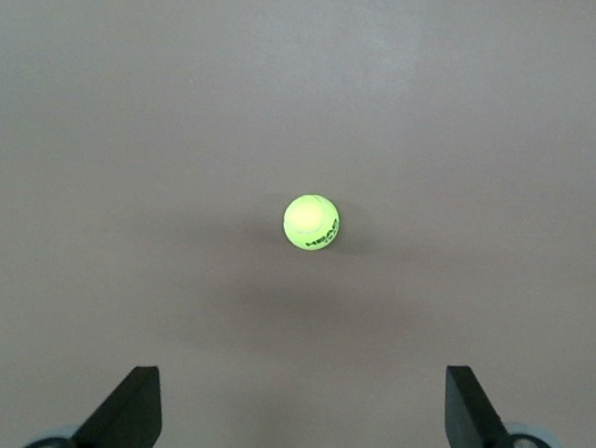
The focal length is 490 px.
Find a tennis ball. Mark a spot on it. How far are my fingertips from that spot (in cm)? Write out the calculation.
Where the fingertips would meet: pixel (304, 374), depth ≈ 16.4 cm
Tennis ball: pixel (311, 223), depth ≈ 56.2 cm
Ahead = object depth - fingertip depth = 56.2 - 16.4 = 39.8 cm
Right of the fingertips ≈ -1.6 cm
Down from the fingertips ≈ -2.4 cm
Distance = √(ahead² + right² + down²) = √(39.8² + (-1.6)² + (-2.4)²) = 39.9 cm
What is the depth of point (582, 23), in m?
0.569
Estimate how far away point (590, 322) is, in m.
0.619
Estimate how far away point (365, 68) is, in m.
0.585
